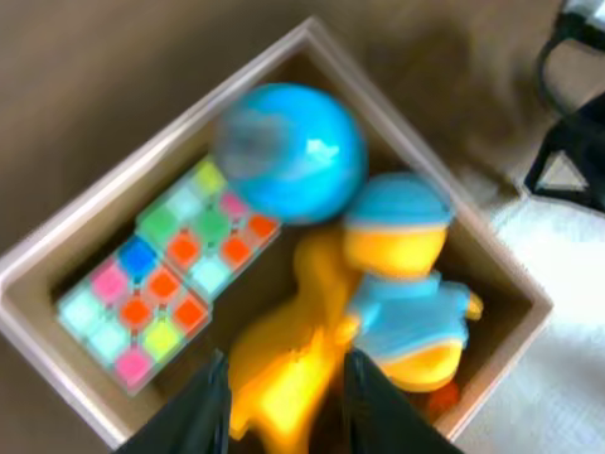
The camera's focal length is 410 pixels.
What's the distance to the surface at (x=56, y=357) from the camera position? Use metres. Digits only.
0.164
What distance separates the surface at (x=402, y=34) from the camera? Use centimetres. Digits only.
32.7
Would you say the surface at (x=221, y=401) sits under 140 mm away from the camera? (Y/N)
Y
